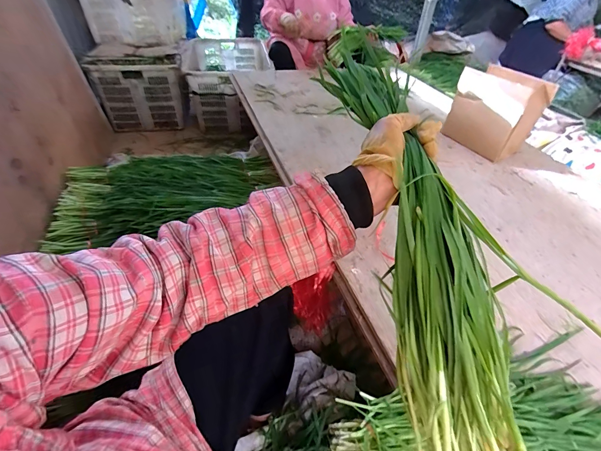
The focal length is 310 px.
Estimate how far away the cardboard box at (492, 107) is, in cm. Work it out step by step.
Edges: (460, 74), (547, 106)
Physical size: about 29.6 cm
Size in the image = sqrt((547 - 460)^2 + (106 - 74)^2) = 93 px
Depth = focal length * physical size / size in the image = 310 * 29.6 / 93 = 98.7 cm
